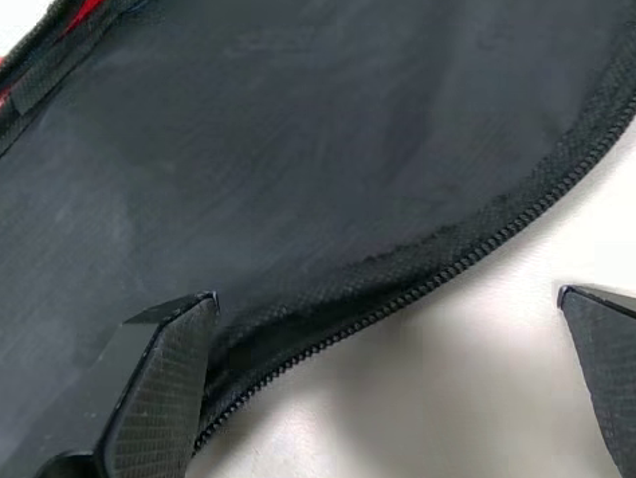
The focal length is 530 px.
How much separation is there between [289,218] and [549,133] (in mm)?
60

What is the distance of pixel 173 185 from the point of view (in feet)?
0.45

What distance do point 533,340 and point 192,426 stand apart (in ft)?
0.22

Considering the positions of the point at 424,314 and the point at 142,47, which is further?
the point at 142,47

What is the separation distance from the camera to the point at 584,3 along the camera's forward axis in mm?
118

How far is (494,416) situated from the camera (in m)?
0.10

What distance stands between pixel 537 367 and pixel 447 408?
20mm

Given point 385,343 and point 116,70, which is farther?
point 116,70

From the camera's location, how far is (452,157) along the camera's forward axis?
117mm

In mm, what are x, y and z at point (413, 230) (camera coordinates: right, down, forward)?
(21, -2, 113)

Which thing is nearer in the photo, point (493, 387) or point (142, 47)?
point (493, 387)

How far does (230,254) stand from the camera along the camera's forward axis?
0.12 metres

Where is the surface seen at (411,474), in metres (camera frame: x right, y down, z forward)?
(0.019, 0.048, 0.105)

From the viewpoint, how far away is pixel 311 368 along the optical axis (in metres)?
0.11

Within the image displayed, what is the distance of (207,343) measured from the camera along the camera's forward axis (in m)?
0.10

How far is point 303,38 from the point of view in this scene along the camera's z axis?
0.470 feet

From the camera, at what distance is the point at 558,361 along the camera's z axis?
103 mm

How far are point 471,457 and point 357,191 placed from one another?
61 mm

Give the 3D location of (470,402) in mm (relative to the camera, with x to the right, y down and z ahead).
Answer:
(31, 33, 105)

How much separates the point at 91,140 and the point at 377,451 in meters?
0.12

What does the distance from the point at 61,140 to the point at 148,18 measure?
0.151ft
